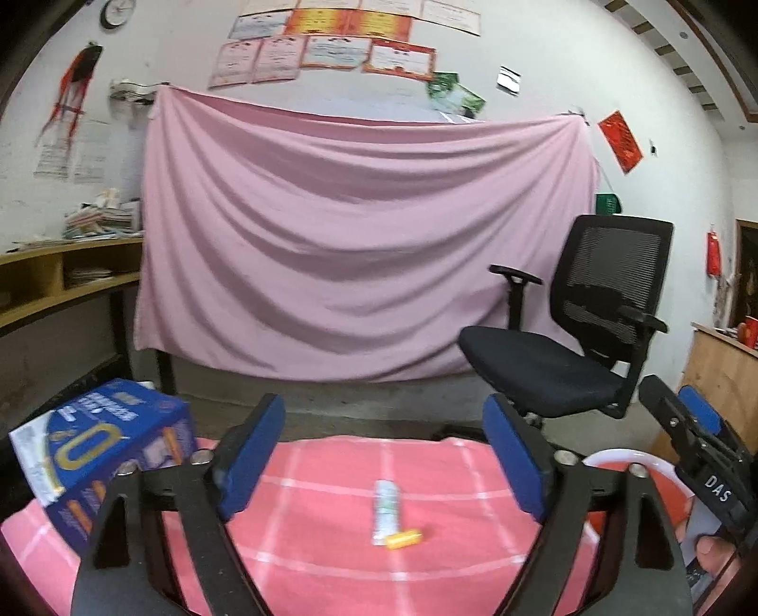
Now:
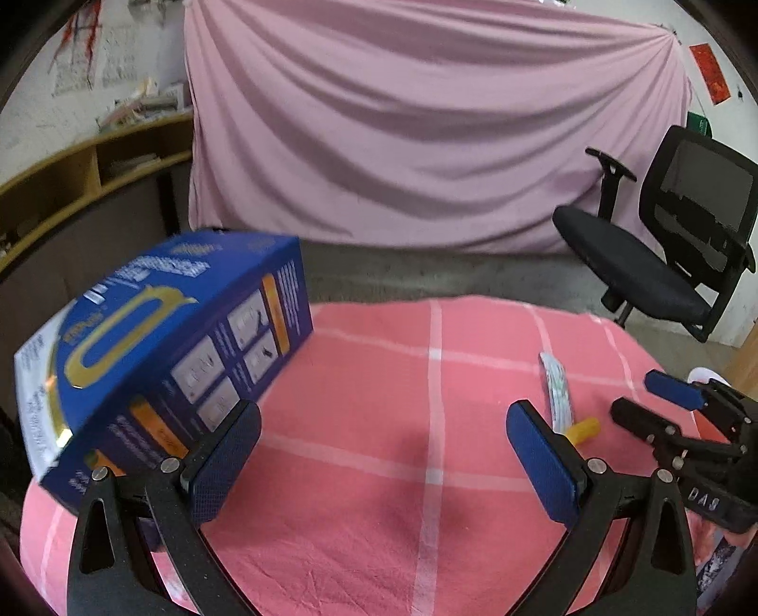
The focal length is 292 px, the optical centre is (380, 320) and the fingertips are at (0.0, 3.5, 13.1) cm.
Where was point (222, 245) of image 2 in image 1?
[144, 400]
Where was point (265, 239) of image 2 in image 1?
[167, 401]
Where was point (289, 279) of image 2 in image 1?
[181, 430]
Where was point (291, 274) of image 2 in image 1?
[183, 426]
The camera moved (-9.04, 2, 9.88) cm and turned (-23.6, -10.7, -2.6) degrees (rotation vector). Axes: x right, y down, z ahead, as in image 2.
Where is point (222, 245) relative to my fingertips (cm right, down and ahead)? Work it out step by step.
In image 1: (144, 400)
Lens distortion: too large to triangulate
Depth ~ 14.1 cm
Right of the camera ~ -8.8 cm
Down from the camera ~ -4.2 cm
From the fingertips = (right, down, depth) - fingertips = (-8.8, -4.2, 14.1) - (0.0, 3.5, 13.1) = (-8.8, -7.7, 1.0) cm
Between the fingers? no
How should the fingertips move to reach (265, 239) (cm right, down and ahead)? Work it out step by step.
In image 1: (167, 401)
Lens distortion: too large to triangulate
Depth ~ 14.5 cm
Right of the camera ~ -6.3 cm
Down from the camera ~ -4.4 cm
From the fingertips = (right, down, depth) - fingertips = (-6.3, -4.4, 14.5) - (0.0, 3.5, 13.1) = (-6.3, -7.9, 1.4) cm
Between the fingers? no
